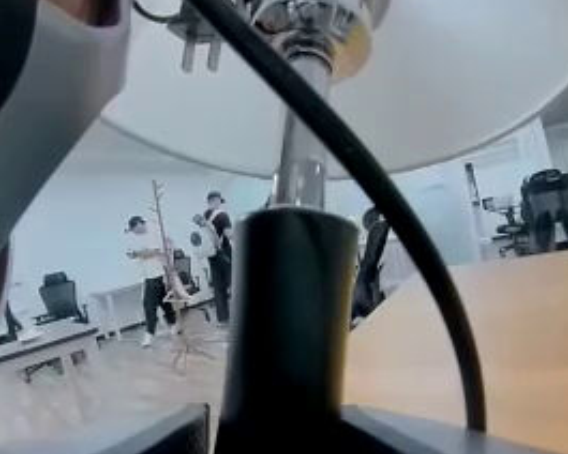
Q: Which one is closer up, the spot at (80, 294) or the spot at (140, 365)?
Options: the spot at (140, 365) | the spot at (80, 294)
A: the spot at (140, 365)
Q: dist the spot at (196, 386) to the spot at (80, 294)?
Options: 2.5 meters | 4.8 meters | 9.2 meters
A: 2.5 meters
Q: Does the spot at (359, 311) or the spot at (80, 264) sit farther from the camera?
Options: the spot at (80, 264) | the spot at (359, 311)
A: the spot at (80, 264)
Q: Check: the spot at (196, 386) nearer than 5 meters to camera?
Options: No | Yes
A: Yes
Q: Which one is deeper in the image, the spot at (80, 313) or the spot at (1, 339)?
Options: the spot at (80, 313) | the spot at (1, 339)
A: the spot at (80, 313)
